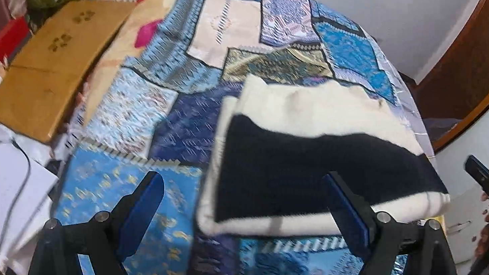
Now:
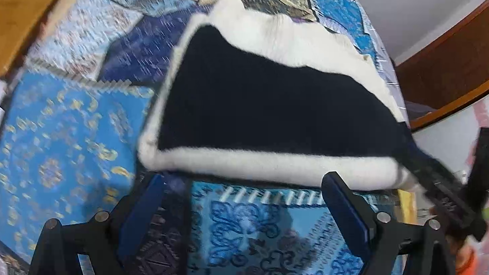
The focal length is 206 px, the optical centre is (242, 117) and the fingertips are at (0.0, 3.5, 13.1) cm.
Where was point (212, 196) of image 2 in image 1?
[256, 250]
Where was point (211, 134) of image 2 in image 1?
[254, 205]
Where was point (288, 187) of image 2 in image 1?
[315, 237]
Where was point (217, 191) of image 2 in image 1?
[260, 245]
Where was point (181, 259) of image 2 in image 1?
out of view
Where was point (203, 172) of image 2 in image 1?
[249, 234]
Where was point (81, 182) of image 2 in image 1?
[145, 243]
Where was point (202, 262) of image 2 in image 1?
out of view
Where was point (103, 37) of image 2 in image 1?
[146, 119]
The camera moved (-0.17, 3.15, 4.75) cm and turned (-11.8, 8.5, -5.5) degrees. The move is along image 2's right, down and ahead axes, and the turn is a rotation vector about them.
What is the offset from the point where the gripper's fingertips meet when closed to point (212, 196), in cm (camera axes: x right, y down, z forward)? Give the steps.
Same point in image 1: (256, 250)
Lens distortion: too large to triangulate
Depth by eye ~ 14.3 cm
Right of the camera ~ -2.2 cm
Down from the camera ~ 5.8 cm
From the fingertips = (right, down, depth) - fingertips = (-2.2, 5.8, 14.3) - (0.0, 3.5, 13.1) = (-2.2, 2.3, 1.2) cm
Between the fingers? no
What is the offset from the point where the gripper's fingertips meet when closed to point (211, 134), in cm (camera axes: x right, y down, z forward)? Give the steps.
Same point in image 1: (254, 205)
Lens distortion: too large to triangulate
Depth by eye ~ 14.4 cm
Right of the camera = (x - centre x) * depth / focal length = (211 - 242) * 14.4 / 206 = -2.2 cm
Down from the camera = (y - centre y) * depth / focal length = (134 - 117) * 14.4 / 206 = 1.2 cm
From the fingertips = (right, down, depth) - fingertips = (-2.2, 1.2, 14.4) - (0.0, 3.5, 13.1) = (-2.2, -2.3, 1.3) cm
Between the fingers? no
